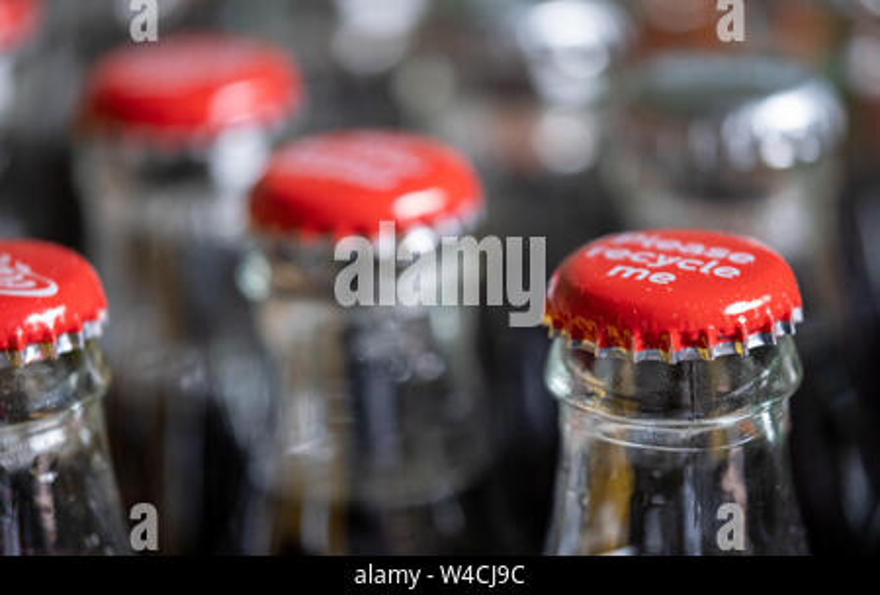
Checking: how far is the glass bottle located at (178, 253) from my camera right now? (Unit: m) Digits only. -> 0.313
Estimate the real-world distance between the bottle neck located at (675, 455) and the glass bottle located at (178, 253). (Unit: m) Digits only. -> 0.119
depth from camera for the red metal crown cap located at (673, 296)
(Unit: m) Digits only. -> 0.216
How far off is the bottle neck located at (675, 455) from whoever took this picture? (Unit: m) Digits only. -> 0.224
